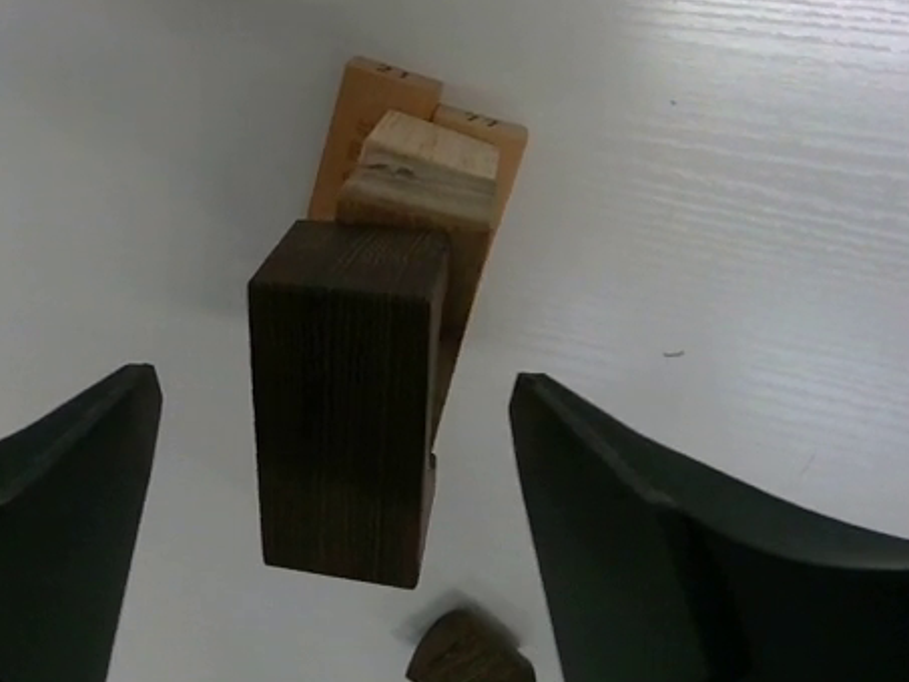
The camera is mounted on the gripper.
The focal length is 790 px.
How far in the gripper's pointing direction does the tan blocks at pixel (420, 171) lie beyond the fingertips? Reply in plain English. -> The axial distance from the jaws to the tan blocks at pixel (420, 171) is 4.1 cm.
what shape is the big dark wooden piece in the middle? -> Rectangular block
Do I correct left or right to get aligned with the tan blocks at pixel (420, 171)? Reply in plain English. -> Horizontally, the tan blocks at pixel (420, 171) is offset from the gripper to the right.
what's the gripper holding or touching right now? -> Nothing, the fingers are open
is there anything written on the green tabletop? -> The tabletop is white, no writing visible
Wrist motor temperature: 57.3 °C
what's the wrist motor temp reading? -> The wrist motor is at 57.3 °C.
